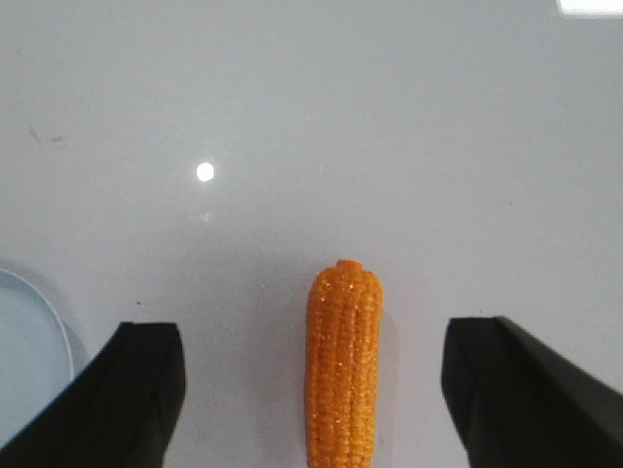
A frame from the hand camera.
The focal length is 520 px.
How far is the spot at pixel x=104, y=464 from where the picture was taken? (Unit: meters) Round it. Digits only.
0.07
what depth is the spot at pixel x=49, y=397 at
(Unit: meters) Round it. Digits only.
0.34
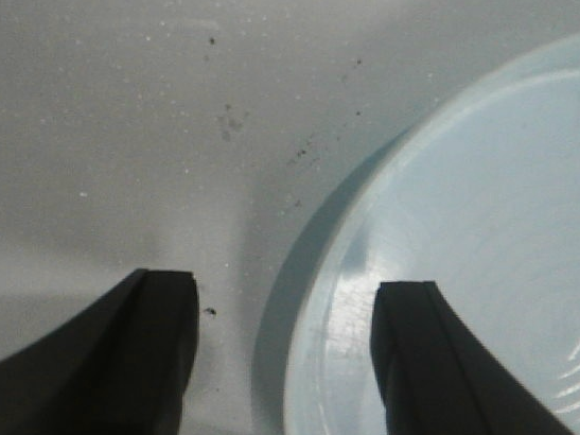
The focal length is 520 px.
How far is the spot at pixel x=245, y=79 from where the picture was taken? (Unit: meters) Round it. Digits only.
0.13
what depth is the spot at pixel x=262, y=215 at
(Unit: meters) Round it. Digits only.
0.14
